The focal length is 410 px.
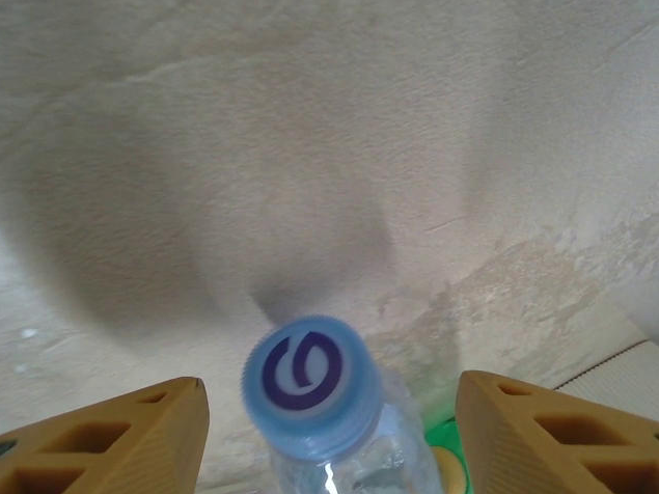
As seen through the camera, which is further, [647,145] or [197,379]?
[647,145]

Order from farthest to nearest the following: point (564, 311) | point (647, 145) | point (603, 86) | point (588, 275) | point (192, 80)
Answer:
1. point (564, 311)
2. point (588, 275)
3. point (647, 145)
4. point (603, 86)
5. point (192, 80)

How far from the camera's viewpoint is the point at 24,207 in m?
0.064

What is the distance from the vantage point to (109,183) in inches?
2.64

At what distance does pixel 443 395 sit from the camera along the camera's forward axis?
0.234 metres

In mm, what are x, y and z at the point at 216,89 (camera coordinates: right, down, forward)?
(-18, -25, 64)

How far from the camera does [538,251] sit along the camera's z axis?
0.156 meters

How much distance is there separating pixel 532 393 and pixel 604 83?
83 millimetres

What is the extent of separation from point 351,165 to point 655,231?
0.192m

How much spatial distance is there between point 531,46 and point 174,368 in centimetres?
11.7

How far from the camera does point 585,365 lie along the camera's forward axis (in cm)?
36.0

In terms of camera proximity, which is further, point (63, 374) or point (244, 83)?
point (63, 374)

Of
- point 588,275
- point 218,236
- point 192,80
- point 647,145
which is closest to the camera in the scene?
point 192,80

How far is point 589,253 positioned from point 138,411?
0.188 metres

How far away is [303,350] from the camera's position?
0.096 metres

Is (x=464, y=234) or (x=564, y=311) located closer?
(x=464, y=234)

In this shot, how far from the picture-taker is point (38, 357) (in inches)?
3.39

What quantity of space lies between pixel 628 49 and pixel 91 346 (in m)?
0.147

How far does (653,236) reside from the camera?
0.201 metres

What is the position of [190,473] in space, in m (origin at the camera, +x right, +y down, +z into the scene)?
(-0.029, 0.048, 0.085)

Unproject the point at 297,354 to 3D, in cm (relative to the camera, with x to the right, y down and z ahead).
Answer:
(-0.8, 2.5, 9.5)

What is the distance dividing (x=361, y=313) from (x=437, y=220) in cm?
3.9

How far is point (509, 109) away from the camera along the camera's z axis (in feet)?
0.315
